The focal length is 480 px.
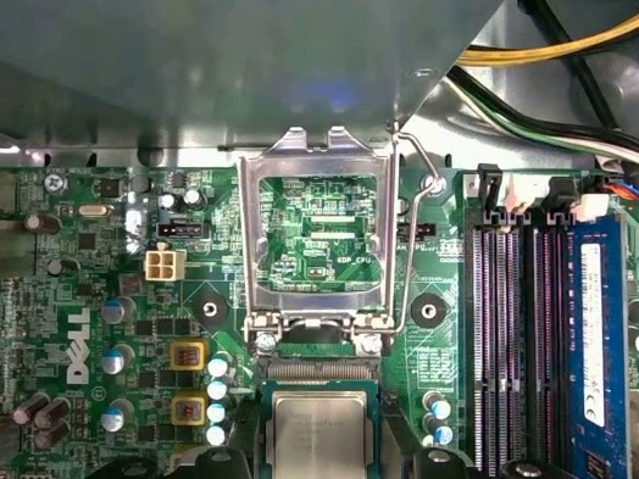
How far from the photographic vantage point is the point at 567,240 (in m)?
0.162

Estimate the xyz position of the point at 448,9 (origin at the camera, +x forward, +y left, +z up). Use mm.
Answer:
(76, -20, 36)

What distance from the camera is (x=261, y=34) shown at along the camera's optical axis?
0.084 m

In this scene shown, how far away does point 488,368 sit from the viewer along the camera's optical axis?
16.4 centimetres

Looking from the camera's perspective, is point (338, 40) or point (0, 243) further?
point (0, 243)

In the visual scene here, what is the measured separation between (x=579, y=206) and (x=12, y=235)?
0.595 ft

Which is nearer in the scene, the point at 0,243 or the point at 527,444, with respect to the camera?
the point at 0,243

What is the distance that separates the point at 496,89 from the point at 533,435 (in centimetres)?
12.3

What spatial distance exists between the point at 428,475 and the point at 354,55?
87 millimetres

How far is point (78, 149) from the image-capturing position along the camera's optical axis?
17.4 centimetres

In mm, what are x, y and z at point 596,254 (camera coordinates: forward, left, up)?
(148, -83, -4)

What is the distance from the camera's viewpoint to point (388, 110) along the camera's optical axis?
13.0 cm

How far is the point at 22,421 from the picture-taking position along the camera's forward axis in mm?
151

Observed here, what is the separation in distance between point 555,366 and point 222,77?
0.456ft

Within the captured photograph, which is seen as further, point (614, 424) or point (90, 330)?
point (90, 330)

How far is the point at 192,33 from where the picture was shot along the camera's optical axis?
0.083m

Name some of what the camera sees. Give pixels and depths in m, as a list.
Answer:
- dark square socket (317, 368): 0.160 m
- blue-labelled module (595, 357): 0.148 m
- green motherboard (85, 235): 0.165 m

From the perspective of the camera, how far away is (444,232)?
0.170 meters
